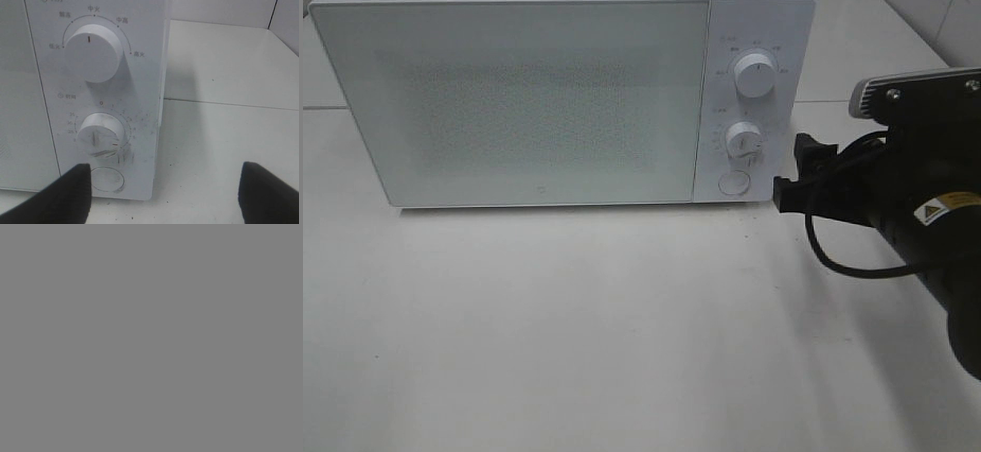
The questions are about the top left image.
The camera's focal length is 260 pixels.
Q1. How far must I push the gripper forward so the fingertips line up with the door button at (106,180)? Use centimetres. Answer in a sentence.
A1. For the fingertips to be even with the door button at (106,180), the arm must advance 12.1 cm.

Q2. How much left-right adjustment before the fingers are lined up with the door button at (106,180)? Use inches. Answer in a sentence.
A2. In the left-right direction, the door button at (106,180) is displaced from the claw by 2.3 in left.

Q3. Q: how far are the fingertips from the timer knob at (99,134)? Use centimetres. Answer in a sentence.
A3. The timer knob at (99,134) sits 10.5 cm from the gripper's fingertips.

